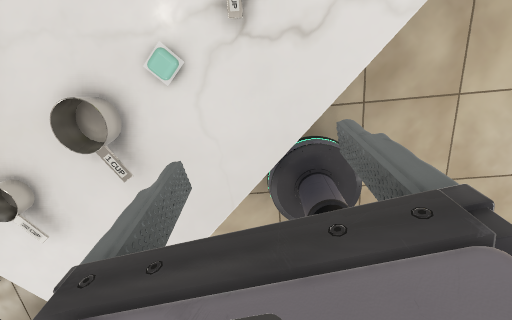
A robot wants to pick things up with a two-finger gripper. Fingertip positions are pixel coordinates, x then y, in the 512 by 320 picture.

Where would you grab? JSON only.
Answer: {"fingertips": [[88, 156], [94, 134]]}

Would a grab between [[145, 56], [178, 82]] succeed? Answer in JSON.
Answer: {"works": true}

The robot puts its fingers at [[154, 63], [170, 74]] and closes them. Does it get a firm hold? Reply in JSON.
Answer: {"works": false, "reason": "too_narrow"}

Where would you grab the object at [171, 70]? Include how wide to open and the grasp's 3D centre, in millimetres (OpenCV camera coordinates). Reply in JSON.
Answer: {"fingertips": [[146, 50], [182, 79]], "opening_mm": 65, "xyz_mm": [-135, -141, 386]}

